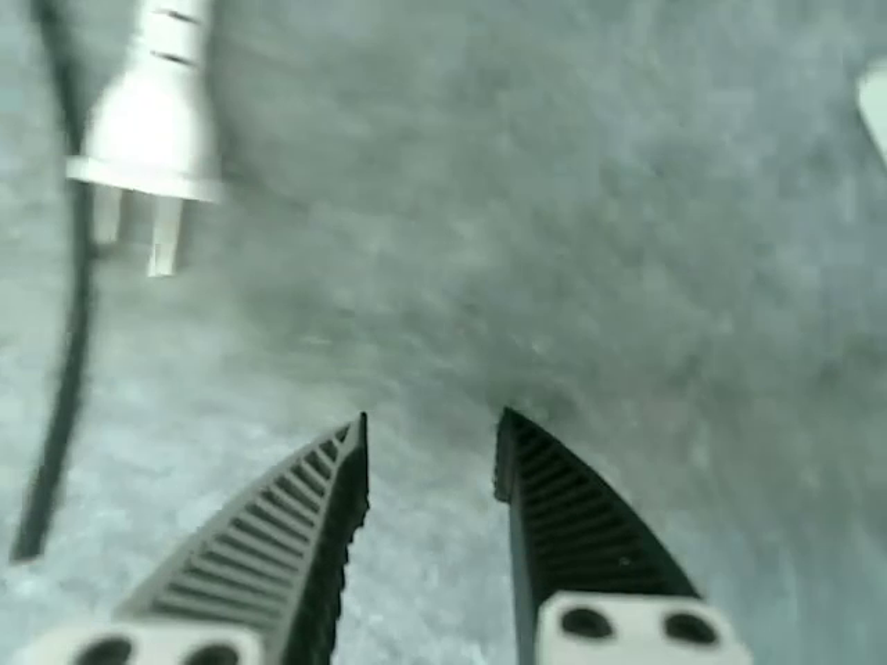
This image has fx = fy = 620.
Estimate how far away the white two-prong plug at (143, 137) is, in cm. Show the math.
True span: about 2.2 cm
Opposite edges: (86, 137), (214, 137)
Apparent span = 214 - 86 = 128 px
Distance from the camera = focal length * true span / apparent span = 620 * 2.2 / 128 = 10.7 cm
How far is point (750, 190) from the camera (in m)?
0.114
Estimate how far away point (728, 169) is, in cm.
11.4
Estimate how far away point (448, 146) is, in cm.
11.8
